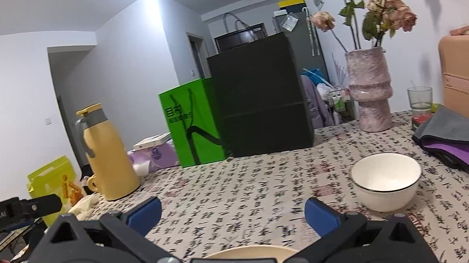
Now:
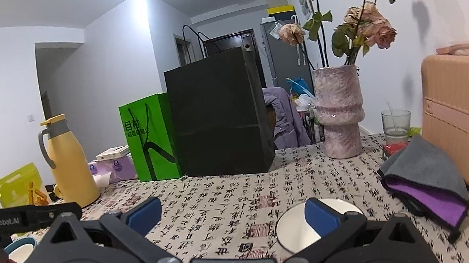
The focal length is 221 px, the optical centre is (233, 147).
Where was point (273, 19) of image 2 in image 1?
[285, 11]
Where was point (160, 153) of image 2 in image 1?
[204, 136]
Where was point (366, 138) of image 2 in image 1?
[393, 115]
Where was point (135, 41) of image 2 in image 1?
[149, 40]
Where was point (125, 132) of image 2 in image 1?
[166, 119]
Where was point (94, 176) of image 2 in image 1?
[133, 165]
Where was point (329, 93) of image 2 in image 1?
[363, 72]
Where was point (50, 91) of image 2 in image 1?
[64, 95]
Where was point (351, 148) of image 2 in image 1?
[384, 121]
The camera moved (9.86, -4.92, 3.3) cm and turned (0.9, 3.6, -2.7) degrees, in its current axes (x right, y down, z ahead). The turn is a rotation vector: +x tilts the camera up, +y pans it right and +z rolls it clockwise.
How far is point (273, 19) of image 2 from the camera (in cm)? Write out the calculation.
In image 1: (285, 11)
Lens distortion: too large to triangulate
Depth by eye ≈ 282.9 cm
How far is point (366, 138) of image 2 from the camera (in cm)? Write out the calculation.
In image 1: (393, 115)
Lens distortion: too large to triangulate
Depth by eye ≈ 64.7 cm
